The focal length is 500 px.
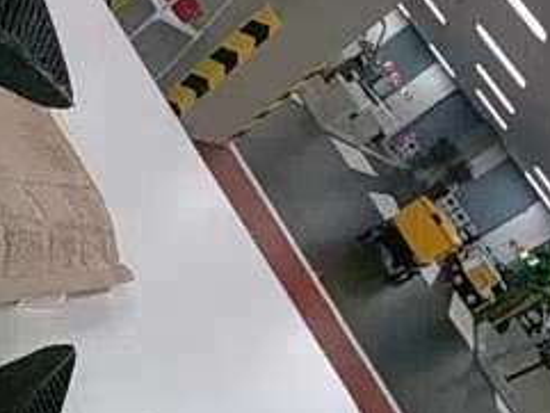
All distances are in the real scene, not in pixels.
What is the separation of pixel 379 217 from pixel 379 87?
5017 millimetres

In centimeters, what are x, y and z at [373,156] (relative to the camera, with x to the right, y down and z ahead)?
(192.8, -98.4, 984.7)

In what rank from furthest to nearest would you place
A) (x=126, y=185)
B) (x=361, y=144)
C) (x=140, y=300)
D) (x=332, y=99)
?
(x=361, y=144), (x=332, y=99), (x=126, y=185), (x=140, y=300)

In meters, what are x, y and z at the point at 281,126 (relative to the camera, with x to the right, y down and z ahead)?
(0.065, -0.793, 4.976)

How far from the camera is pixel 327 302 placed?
3.07 metres

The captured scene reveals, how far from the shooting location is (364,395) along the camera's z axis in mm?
2677

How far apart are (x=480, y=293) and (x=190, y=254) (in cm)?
875.4

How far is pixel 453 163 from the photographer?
1086.8 cm

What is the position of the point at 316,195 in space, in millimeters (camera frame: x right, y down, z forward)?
(369, -100, 4507)

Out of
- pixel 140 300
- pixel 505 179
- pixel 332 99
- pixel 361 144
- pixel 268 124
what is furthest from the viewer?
pixel 505 179

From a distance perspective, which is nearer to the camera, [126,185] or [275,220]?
[126,185]

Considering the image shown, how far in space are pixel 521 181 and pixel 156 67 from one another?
10194mm

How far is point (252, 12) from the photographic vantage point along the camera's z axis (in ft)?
7.40

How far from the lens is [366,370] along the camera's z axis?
9.615 ft

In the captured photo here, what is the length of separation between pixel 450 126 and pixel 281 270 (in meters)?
8.93

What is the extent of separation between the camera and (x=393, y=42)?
10400 millimetres

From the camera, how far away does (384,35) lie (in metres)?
10.37

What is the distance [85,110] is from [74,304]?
0.20 meters

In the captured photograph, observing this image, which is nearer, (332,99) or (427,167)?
(332,99)

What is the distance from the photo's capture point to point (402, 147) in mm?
10934

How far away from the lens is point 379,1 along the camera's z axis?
102.83 inches

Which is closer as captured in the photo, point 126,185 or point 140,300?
point 140,300

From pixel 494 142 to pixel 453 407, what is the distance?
799.6cm
